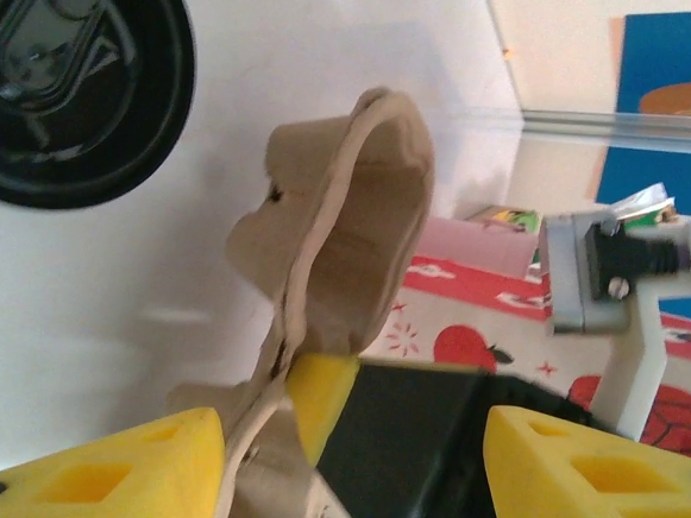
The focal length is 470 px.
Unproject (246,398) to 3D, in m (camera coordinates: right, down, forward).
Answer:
(-0.031, 0.045, 0.149)

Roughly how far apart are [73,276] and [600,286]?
0.587 ft

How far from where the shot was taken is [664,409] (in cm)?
21.4

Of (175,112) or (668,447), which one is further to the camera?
(668,447)

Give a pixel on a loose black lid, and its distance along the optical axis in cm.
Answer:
(66, 80), 14.6 cm

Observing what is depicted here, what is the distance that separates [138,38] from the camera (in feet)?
0.511

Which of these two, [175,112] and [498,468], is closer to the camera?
[498,468]

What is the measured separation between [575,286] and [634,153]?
749mm

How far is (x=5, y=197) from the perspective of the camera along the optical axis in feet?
0.428

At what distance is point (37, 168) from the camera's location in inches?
5.49

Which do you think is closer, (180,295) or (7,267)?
(7,267)

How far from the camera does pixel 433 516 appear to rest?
130 mm

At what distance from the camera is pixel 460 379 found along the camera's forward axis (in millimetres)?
130

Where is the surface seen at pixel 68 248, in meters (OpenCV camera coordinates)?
(-0.099, -0.004, 0.166)

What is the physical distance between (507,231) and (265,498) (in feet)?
0.918

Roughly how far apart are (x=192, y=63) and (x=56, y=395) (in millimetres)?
132

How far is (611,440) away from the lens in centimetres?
7.4

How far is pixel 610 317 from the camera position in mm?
141
